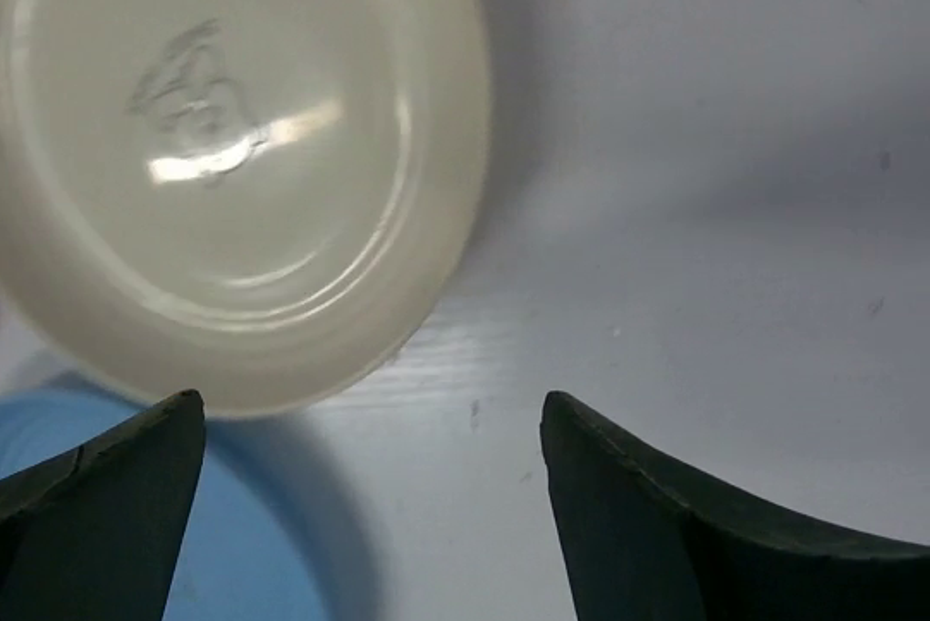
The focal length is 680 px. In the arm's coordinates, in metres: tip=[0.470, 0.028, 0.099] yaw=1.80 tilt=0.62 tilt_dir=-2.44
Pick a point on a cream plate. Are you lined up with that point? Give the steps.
Cream plate: at (198, 129)
Spot straight below the gripper: (455, 304)
Error right in the picture ~ -0.086 m
Error up in the picture ~ 0.054 m
Picture right, in the arm's axes = (cos(yaw), sin(yaw)) = (cos(1.80), sin(1.80)) = (-0.227, 0.974)
Picture up, in the arm's axes = (-sin(yaw), cos(yaw)) = (-0.974, -0.227)
Move = error right * picture right + error up * picture up = -0.086 * (-0.227, 0.974) + 0.054 * (-0.974, -0.227) = (-0.033, -0.096) m
Target = tip + move = (0.470, 0.028) + (-0.033, -0.096) = (0.437, -0.068) m
Distance to move = sqrt((-0.033)**2 + (-0.096)**2) = 0.102 m
Lined up (within 0.02 m)? 0.102 >= 0.02, so no
